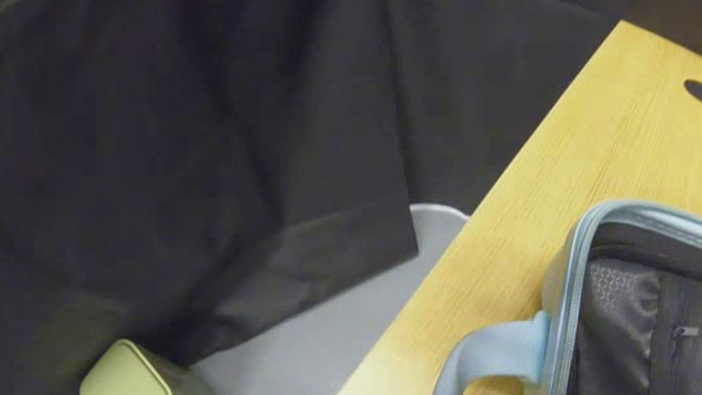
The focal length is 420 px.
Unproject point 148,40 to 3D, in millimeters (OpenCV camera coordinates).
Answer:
(-254, -220, 420)

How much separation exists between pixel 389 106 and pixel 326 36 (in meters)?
0.216

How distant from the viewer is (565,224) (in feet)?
0.818

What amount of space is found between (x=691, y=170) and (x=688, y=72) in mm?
232

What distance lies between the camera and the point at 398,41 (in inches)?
27.76

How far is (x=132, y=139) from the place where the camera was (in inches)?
19.22

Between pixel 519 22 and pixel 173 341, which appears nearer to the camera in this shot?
pixel 519 22

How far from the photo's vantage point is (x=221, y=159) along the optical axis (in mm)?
635

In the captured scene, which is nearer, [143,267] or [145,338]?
[143,267]

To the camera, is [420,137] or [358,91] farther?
[420,137]

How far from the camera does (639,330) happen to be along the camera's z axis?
158 millimetres

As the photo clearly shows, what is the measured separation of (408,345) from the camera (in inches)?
8.16

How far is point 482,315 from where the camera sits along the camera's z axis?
215mm

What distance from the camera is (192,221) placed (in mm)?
659

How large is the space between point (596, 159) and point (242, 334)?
0.910 meters

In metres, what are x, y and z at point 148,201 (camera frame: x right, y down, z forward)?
(-0.309, -0.004, 0.569)

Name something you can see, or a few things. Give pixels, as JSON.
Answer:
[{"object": "light-blue suitcase", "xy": [578, 298]}]

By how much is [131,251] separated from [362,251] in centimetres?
54.4
